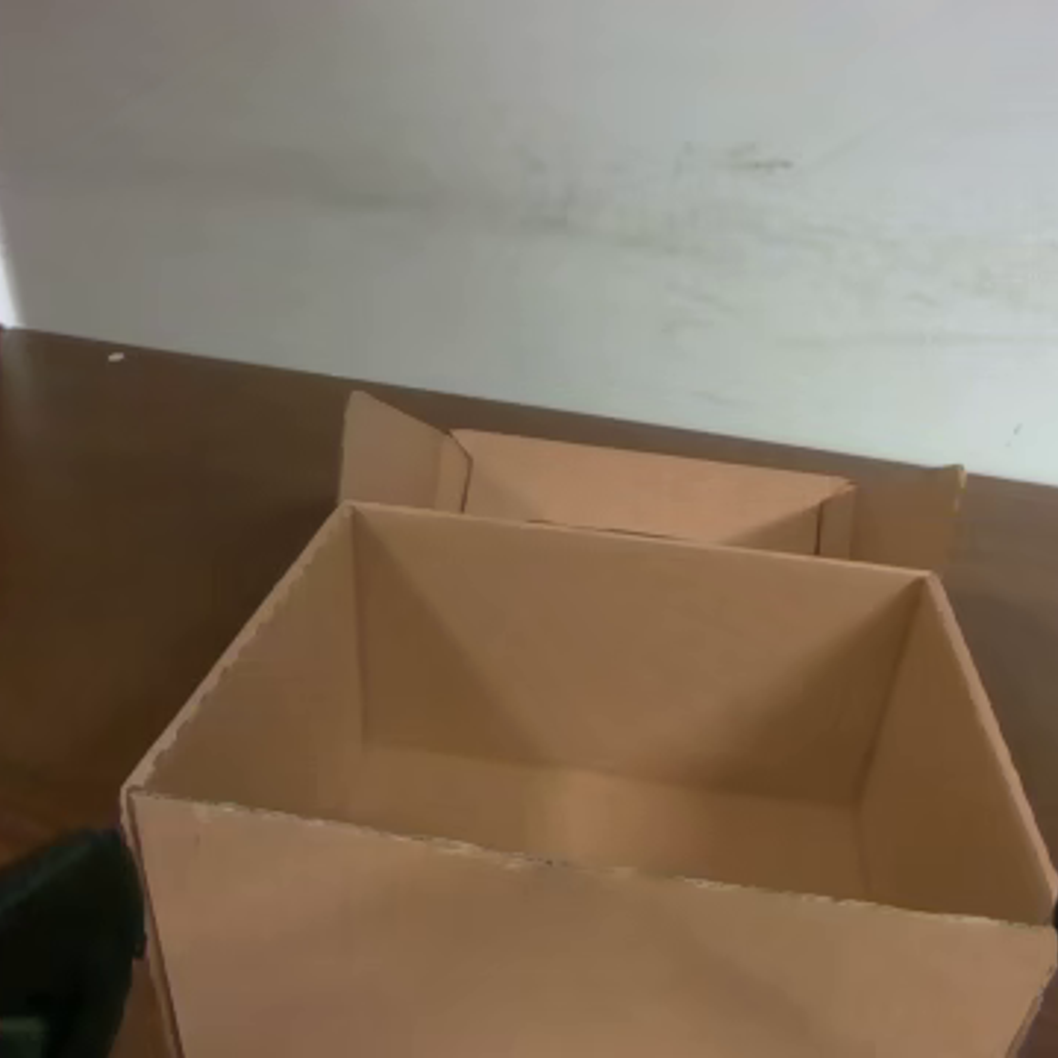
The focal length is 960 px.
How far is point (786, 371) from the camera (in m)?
0.609
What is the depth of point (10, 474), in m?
0.502
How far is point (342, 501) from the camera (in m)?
0.319
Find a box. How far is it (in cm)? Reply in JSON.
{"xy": [571, 792], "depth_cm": 34.2}
